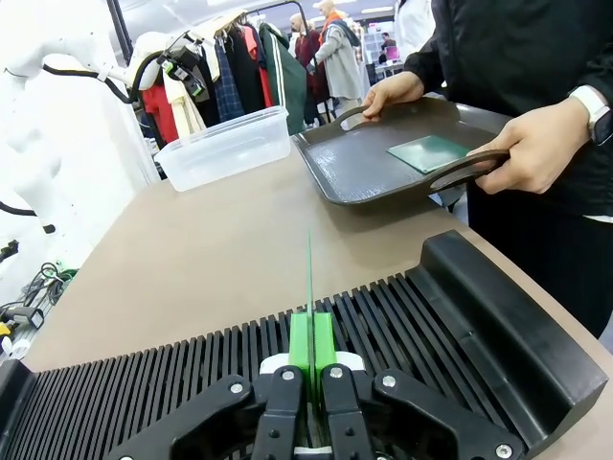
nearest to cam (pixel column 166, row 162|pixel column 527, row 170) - pixel column 527, row 170
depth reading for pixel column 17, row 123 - 65 centimeters
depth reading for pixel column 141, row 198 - 85 centimeters
